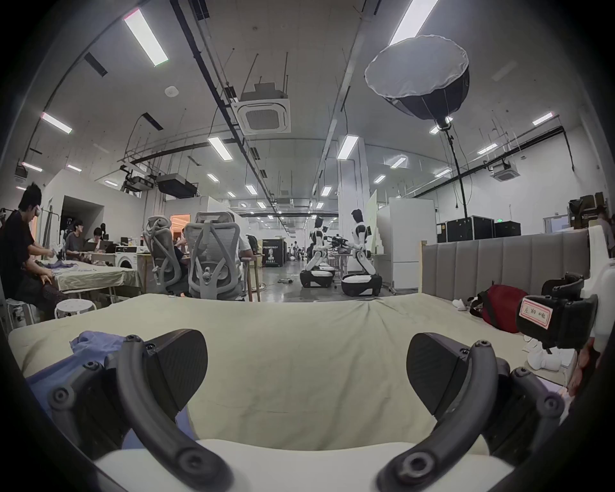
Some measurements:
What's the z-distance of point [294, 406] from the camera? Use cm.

roughly 26 centimetres

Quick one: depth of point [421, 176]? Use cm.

roughly 679 centimetres

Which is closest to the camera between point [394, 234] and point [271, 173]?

point [394, 234]

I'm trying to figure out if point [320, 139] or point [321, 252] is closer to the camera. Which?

point [321, 252]

